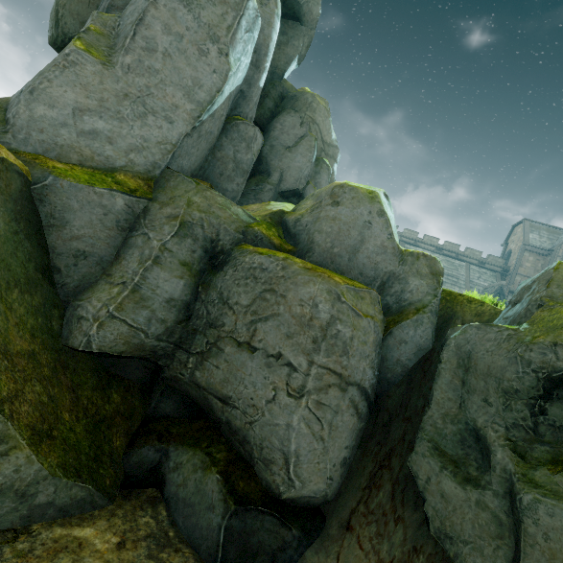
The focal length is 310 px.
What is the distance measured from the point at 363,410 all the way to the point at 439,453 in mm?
1702

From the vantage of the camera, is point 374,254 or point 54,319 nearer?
point 54,319

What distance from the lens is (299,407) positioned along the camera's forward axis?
19.7 ft

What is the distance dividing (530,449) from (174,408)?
7.09m

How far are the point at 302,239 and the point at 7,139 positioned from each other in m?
7.25

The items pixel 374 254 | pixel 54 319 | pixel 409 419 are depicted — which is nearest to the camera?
pixel 54 319

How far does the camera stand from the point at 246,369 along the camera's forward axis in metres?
6.60

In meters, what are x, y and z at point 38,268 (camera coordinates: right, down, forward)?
(-5.01, -0.28, 6.27)

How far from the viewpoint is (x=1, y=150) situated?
5892 millimetres

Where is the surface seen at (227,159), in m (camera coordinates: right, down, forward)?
(-2.03, -4.60, 11.51)

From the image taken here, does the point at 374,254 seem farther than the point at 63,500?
Yes

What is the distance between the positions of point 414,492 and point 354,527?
1.41 m

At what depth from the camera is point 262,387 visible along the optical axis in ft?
20.8

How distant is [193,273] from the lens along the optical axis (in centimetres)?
726

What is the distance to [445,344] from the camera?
6.31 m

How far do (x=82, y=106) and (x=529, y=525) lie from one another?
11582 mm

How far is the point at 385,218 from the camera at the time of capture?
8.19 meters

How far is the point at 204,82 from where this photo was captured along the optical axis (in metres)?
8.92

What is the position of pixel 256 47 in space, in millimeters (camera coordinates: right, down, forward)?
(-960, -8982, 11646)

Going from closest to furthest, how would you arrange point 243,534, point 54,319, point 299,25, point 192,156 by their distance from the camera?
point 243,534 < point 54,319 < point 192,156 < point 299,25

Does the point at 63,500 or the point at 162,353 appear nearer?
the point at 63,500

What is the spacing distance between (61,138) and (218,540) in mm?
9296

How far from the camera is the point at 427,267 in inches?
325
